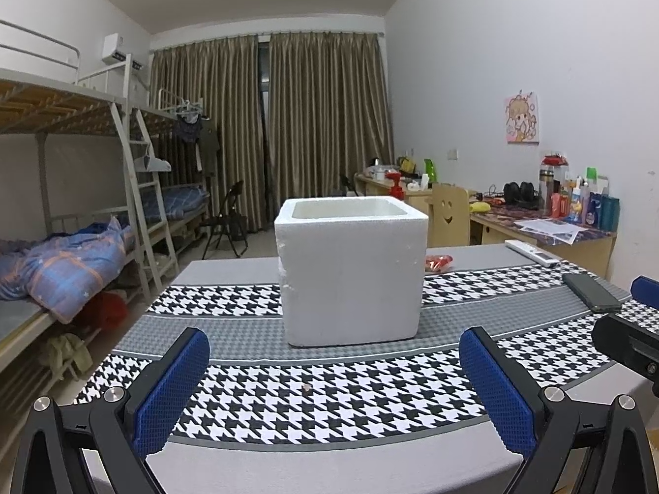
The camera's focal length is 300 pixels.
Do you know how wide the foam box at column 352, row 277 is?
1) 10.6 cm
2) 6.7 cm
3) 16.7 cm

3) 16.7 cm

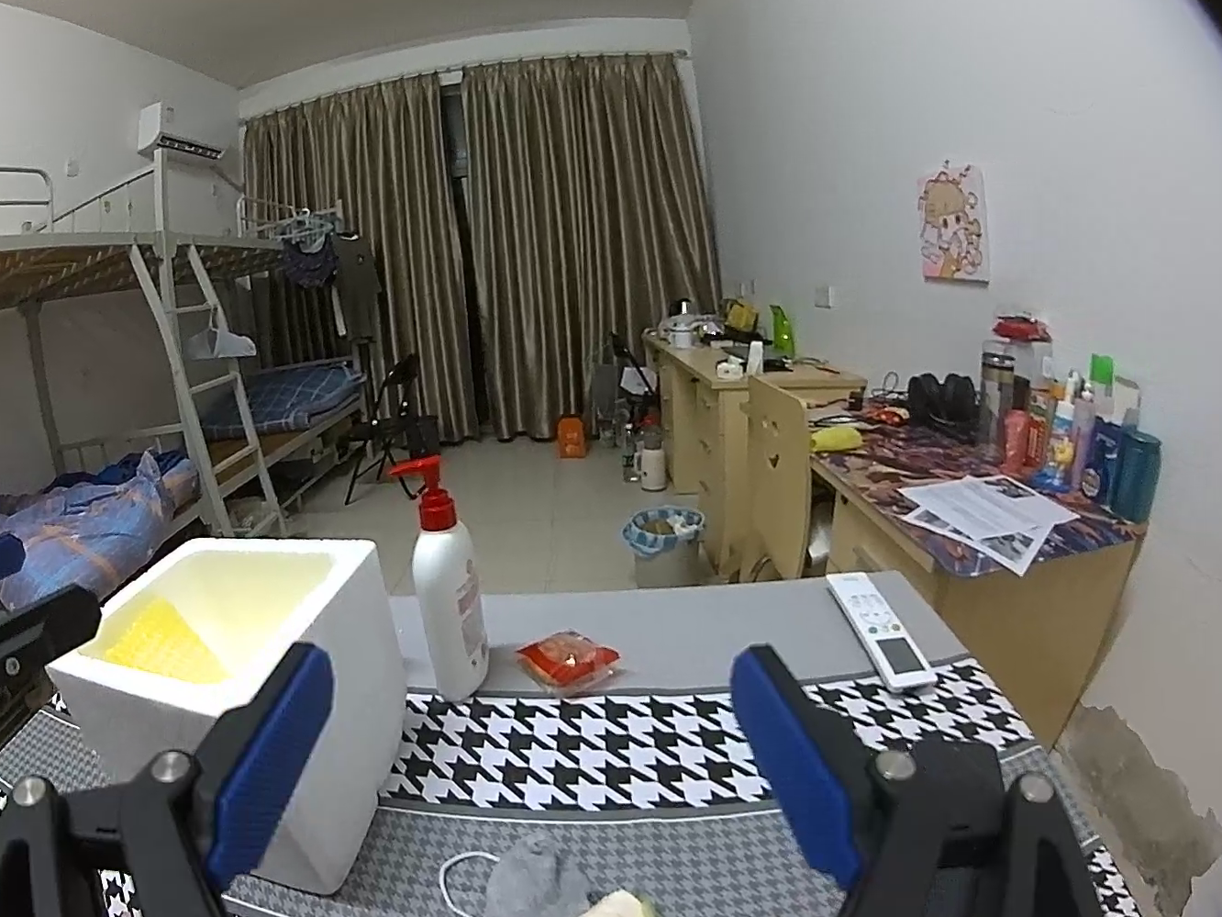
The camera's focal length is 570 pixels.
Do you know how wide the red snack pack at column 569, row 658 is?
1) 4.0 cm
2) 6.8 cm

2) 6.8 cm

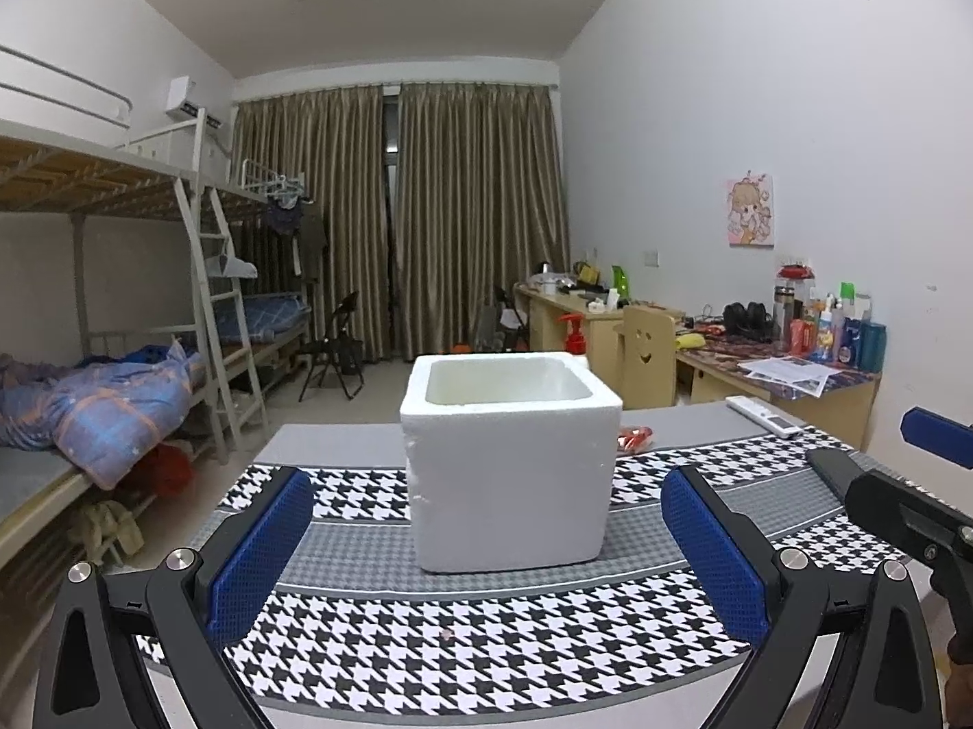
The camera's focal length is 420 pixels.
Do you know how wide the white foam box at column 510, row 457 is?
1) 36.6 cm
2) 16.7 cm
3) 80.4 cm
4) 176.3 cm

2) 16.7 cm

